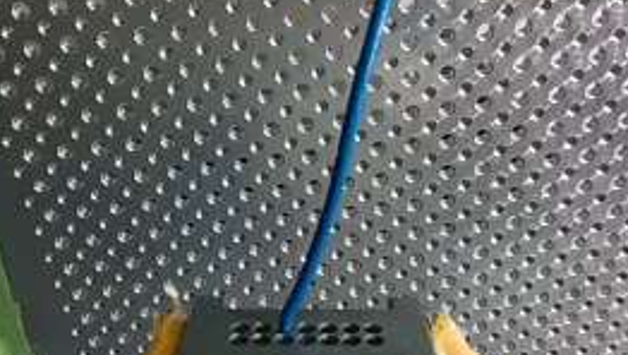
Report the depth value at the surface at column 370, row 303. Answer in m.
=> 0.479 metres
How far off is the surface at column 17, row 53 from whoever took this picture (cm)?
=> 39.1 centimetres
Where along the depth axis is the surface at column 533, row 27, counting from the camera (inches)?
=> 15.5 inches
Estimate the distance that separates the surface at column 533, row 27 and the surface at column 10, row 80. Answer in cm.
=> 28.3 centimetres
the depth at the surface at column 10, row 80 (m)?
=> 0.398 metres
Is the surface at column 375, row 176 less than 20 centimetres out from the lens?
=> no
